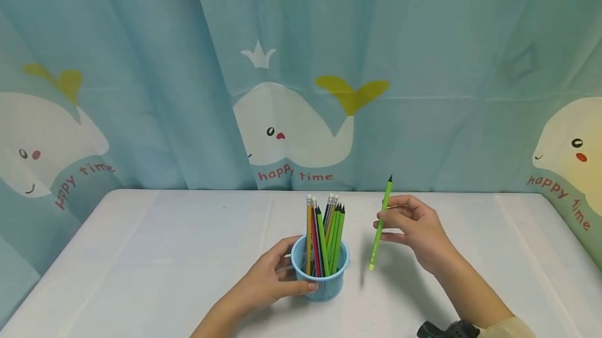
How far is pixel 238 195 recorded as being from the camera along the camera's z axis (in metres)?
0.708

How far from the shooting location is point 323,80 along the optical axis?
1.614 feet

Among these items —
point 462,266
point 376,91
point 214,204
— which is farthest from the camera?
point 214,204

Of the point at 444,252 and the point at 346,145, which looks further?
the point at 346,145

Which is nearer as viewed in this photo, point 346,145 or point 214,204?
point 346,145

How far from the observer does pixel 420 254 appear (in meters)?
0.439

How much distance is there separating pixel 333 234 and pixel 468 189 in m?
0.380

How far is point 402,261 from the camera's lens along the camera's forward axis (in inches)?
22.42

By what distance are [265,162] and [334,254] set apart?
25.8 cm

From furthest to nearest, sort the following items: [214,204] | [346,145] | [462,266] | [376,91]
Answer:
[214,204] > [346,145] > [376,91] > [462,266]

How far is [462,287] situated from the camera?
1.301 ft

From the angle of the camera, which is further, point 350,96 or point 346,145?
point 346,145

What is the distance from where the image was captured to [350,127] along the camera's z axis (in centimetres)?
55.9

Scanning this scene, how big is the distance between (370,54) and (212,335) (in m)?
0.465

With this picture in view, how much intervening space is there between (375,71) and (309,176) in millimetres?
295

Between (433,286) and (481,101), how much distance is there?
1.161ft

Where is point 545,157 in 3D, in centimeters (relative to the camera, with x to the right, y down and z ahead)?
(48.6, -2.6, 59.0)

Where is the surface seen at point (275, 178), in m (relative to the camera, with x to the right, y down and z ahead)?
(-0.055, 0.024, 0.703)

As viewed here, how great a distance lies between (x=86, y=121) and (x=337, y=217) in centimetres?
50.9

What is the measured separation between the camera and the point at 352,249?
59.8 cm

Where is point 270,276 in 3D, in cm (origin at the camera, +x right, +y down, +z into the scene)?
(-4.3, 17.1, 46.4)

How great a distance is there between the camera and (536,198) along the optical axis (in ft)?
2.151

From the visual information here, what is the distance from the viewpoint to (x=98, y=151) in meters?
0.670
